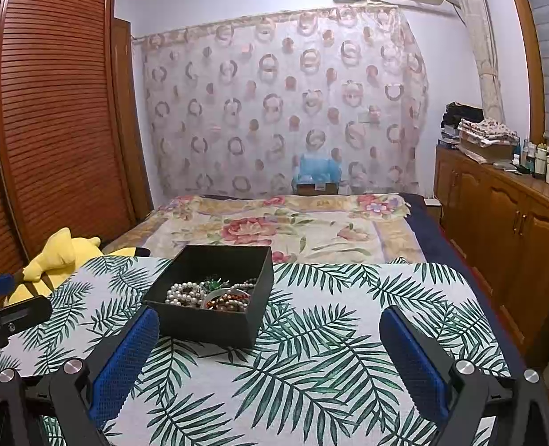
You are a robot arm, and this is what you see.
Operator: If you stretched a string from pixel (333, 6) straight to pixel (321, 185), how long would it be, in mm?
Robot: approximately 1471 millimeters
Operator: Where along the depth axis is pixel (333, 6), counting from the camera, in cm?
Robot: approximately 160.2 centimeters
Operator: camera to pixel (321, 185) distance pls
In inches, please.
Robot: approximately 79.3 inches
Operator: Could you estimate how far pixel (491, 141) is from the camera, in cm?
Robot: approximately 114.3 centimeters
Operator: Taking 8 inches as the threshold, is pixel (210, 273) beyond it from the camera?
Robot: yes
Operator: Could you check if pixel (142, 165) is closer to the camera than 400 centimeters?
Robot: yes
